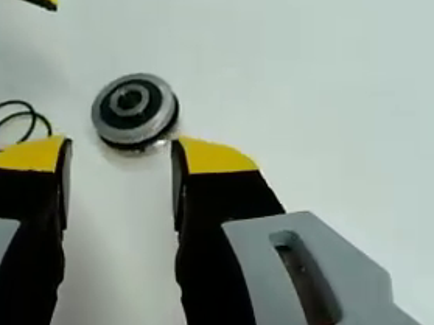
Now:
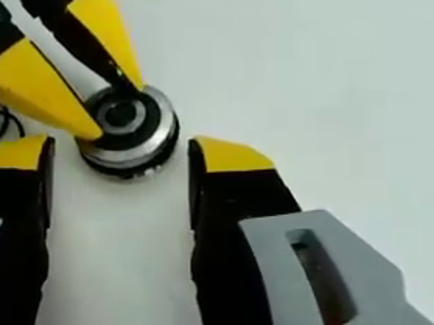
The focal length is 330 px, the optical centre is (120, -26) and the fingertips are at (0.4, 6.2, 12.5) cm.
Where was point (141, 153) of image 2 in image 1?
[147, 130]
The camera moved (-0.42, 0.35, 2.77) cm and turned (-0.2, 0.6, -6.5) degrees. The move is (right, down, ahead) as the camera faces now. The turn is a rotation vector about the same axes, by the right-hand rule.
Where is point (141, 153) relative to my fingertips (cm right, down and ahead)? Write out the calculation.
Same point in image 1: (147, 130)
Lens distortion: too large to triangulate
Depth ≈ 10.7 cm
Right of the camera ≈ 0.8 cm
Down from the camera ≈ 6.5 cm
Offset = (right, down, depth) - fingertips = (0.8, 6.5, 10.7) - (0.4, 6.2, 12.5) = (0.4, 0.3, -1.8) cm
Would the fingertips close on that exact spot? yes
